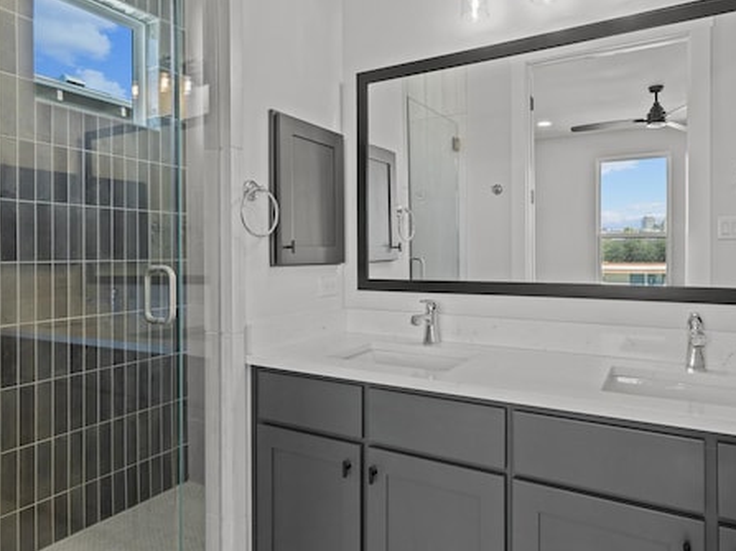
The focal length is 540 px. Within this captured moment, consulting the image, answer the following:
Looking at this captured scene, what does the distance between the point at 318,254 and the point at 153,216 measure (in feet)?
2.17

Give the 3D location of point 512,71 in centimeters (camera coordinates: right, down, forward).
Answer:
(55, -77, 196)

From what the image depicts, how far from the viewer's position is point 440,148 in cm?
214

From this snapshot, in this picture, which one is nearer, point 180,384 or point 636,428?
point 636,428

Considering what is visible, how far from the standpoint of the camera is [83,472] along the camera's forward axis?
174 cm

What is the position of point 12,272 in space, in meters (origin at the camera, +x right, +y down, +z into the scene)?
(-0.97, -0.01, 1.54)

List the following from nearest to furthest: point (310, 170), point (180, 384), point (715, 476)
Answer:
point (715, 476)
point (180, 384)
point (310, 170)

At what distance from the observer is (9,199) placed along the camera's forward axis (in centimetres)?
151

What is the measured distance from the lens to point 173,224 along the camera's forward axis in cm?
174

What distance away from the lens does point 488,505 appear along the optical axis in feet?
4.63

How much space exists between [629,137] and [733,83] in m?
0.32

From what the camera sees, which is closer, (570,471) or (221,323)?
(570,471)

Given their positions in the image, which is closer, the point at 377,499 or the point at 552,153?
the point at 377,499

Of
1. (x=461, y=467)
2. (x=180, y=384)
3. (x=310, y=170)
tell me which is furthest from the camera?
(x=310, y=170)

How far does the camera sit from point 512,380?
1474 mm

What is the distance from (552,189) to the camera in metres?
1.88

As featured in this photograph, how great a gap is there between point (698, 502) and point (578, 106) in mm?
1284

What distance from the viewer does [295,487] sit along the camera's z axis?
5.80 ft

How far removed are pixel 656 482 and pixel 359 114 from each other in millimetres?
1755

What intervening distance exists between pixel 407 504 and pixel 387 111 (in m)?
1.52

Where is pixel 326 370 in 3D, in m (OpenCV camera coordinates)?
(-0.12, 0.30, 1.69)

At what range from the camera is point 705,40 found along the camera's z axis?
5.24ft

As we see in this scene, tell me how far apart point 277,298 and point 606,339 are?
46.1 inches
